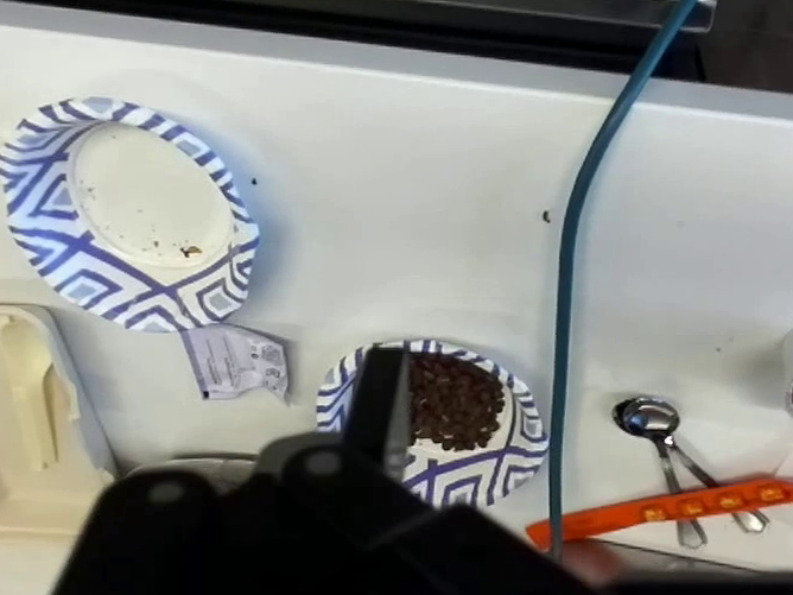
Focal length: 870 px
**Question:** Which side of the orange wrapper is the small pale-purple packet at 236,361 not on, right or left?
**Answer:** right

**Question:** If a pointer landed on the orange wrapper when it was meant for the small pale-purple packet at 236,361, which direction would correct it, right or left?
**Answer:** left

**Question:** If the camera pans right, will the wider bowl at 52,204 drift toward the middle of the frame?
**Answer:** no

**Question:** In a Cartesian frame with y pointing up over the image, would subtracting the y of the orange wrapper from the y of the small pale-purple packet at 236,361 give a negative or positive number?
**Answer:** positive

